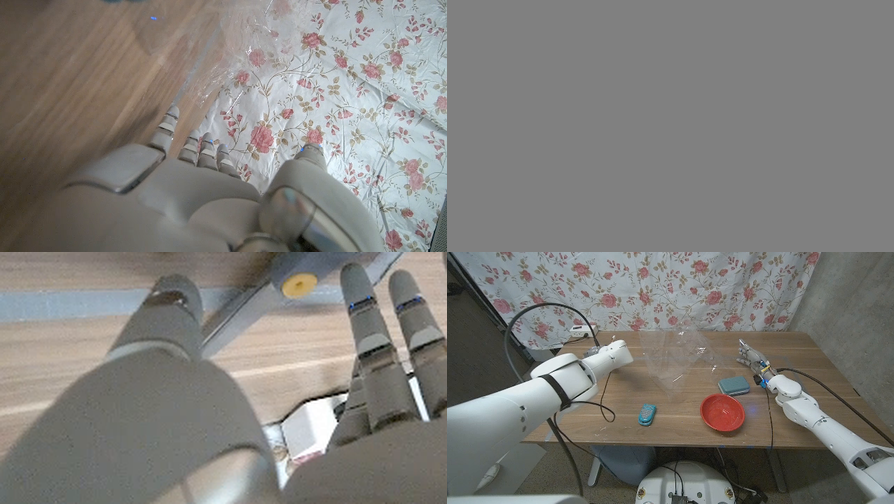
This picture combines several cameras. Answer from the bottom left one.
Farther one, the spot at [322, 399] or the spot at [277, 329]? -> The spot at [322, 399] is farther.
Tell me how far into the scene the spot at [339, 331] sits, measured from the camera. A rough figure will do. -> Maybe 26 centimetres.
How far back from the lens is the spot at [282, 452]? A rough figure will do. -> Maybe 46 centimetres.
